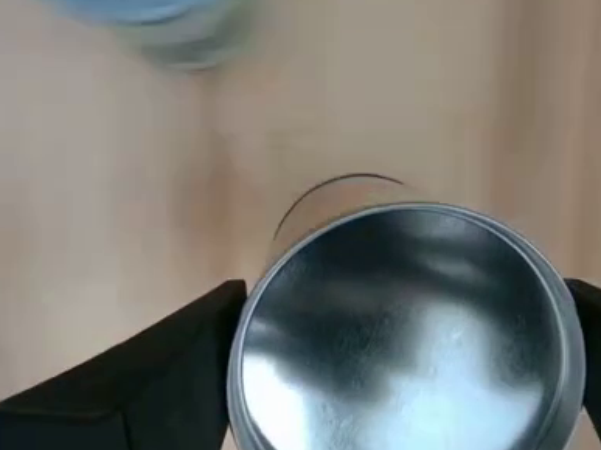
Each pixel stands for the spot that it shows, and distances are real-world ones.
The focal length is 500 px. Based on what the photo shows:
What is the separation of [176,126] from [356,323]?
0.137 metres

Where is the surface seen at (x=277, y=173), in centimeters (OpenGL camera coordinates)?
(-0.9, 2.1, -20.7)

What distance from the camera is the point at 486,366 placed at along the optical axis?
9.1cm

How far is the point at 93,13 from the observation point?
0.383ft

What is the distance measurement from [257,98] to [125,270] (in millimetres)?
87

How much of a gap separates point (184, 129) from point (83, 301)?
8.0 cm

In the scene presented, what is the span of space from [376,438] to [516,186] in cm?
15.5

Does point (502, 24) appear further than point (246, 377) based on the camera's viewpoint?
Yes

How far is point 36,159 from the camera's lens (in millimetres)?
203

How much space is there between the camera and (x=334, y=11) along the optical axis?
0.647 feet

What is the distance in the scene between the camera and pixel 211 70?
0.654 ft

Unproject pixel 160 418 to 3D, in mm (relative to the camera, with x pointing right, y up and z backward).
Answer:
(-18, -25, -69)

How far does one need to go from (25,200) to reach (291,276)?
0.505 ft

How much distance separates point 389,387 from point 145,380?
45mm

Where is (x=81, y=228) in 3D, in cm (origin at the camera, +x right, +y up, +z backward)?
(-8.4, -0.1, -20.8)

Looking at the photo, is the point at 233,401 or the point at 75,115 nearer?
the point at 233,401

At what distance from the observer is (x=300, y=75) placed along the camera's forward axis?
0.201 meters

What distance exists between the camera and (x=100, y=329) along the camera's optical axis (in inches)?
8.46

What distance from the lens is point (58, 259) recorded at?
0.687 feet

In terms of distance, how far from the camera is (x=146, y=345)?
77mm

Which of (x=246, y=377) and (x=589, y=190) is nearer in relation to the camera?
(x=246, y=377)
